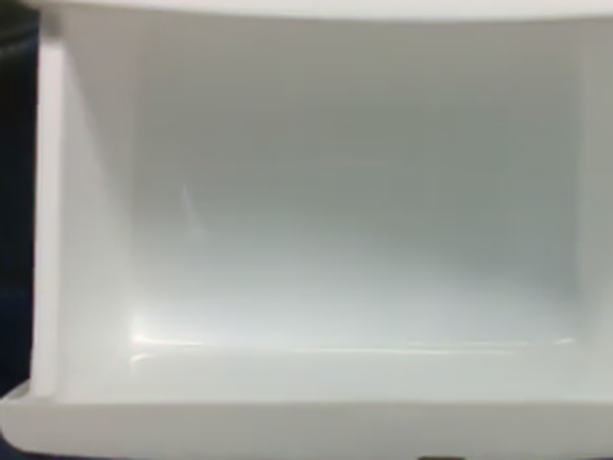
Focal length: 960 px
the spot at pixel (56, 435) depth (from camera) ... 0.186 m
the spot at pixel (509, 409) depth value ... 0.186 m
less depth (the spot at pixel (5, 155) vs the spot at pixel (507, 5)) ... the spot at pixel (507, 5)
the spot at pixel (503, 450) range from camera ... 0.186 m
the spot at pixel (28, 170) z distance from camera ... 0.394 m
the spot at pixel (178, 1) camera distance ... 0.205 m
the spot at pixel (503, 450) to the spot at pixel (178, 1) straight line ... 0.113 m
